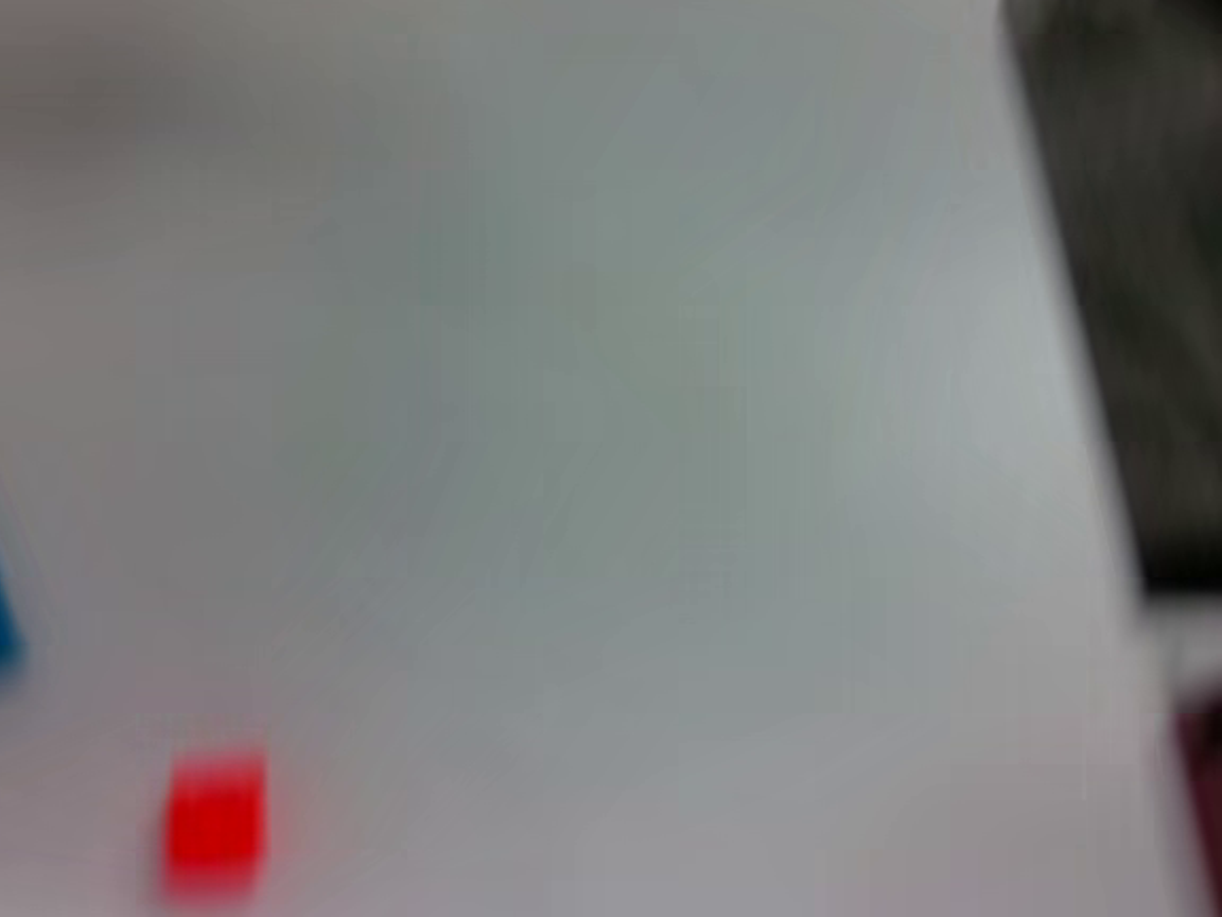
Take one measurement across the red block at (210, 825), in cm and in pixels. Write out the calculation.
Real size ≈ 1.8 cm
Opposite edges: (166, 825), (268, 825)
Size in pixels = 268 − 166 = 102 px
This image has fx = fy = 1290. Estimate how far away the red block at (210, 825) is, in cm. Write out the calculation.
Depth = focal length × real size / size in pixels = 1290 × 1.8 / 102 = 22.8 cm
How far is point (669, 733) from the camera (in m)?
0.26
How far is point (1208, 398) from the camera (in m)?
1.40
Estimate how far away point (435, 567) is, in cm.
27.1
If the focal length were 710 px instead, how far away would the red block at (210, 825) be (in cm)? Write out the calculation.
Depth = focal length × real size / size in pixels = 710 × 1.8 / 102 = 12.5 cm
